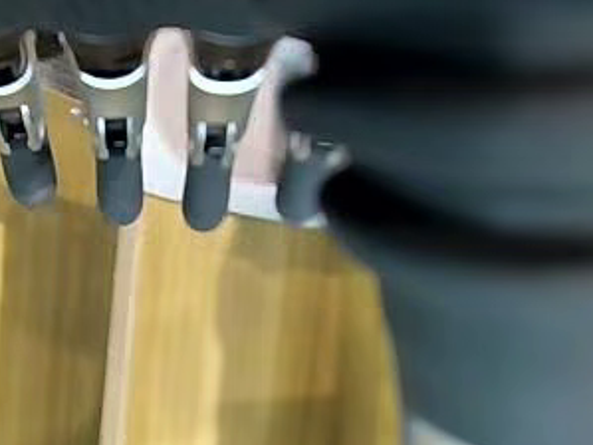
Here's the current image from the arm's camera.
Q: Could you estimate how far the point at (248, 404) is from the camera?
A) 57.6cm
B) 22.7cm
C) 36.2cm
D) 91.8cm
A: C) 36.2cm
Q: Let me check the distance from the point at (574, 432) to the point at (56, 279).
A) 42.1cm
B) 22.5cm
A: A) 42.1cm
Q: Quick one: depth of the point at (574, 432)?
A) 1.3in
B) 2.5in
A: B) 2.5in
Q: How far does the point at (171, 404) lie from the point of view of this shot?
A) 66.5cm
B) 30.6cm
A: B) 30.6cm
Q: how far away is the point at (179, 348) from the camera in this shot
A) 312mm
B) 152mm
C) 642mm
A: A) 312mm
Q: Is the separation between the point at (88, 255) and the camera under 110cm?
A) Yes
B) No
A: A) Yes
